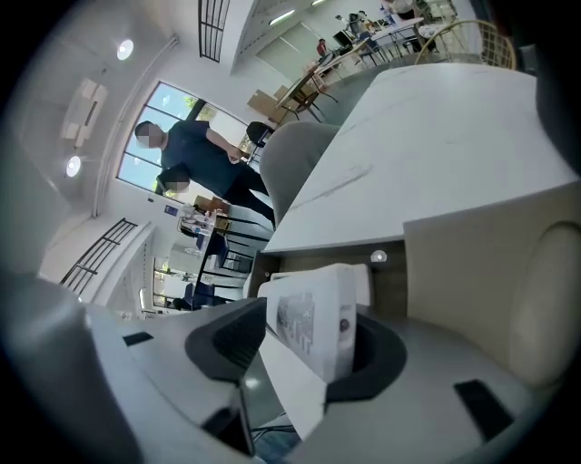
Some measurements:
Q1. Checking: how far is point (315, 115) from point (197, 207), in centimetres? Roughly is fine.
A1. 417 centimetres.

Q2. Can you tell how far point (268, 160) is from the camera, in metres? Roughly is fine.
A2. 0.45 metres.

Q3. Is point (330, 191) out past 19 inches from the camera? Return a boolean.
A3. False

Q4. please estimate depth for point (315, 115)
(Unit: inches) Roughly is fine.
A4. 66 inches.

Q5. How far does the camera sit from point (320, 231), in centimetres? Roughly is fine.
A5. 19 centimetres.

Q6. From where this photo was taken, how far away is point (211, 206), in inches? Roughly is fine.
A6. 158 inches.

